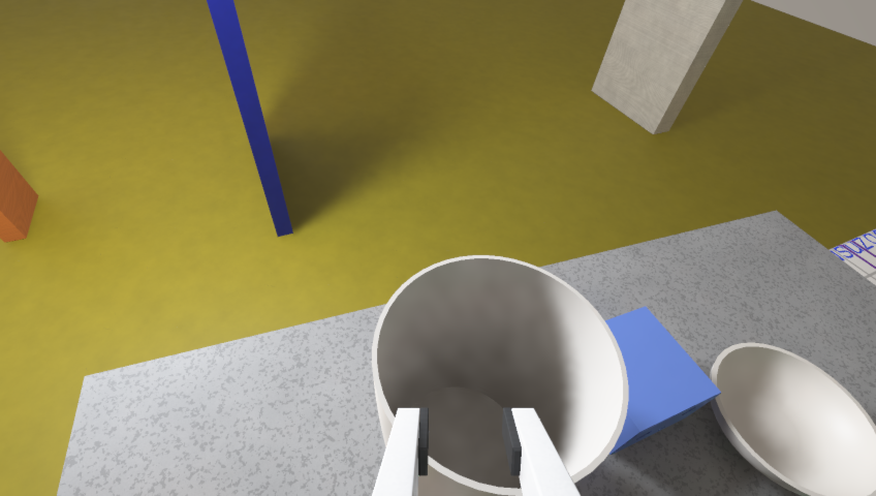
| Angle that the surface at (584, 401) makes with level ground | 88° |
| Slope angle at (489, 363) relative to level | 86° |
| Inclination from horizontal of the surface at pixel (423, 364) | 86° |
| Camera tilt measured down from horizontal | 47° |
